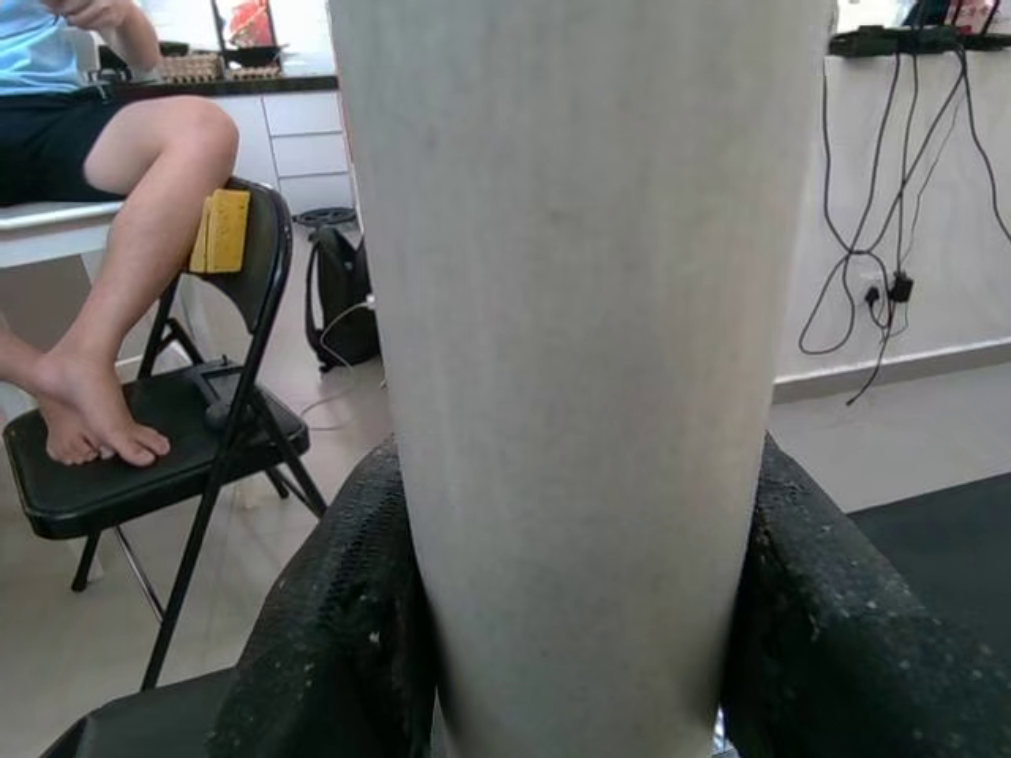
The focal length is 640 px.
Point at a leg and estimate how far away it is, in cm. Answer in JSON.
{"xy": [163, 153], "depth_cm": 88.9}
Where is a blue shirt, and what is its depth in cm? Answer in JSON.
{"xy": [37, 48], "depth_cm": 103.4}
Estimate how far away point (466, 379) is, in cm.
5.4
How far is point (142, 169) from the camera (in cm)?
93.4
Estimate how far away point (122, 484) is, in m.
0.832
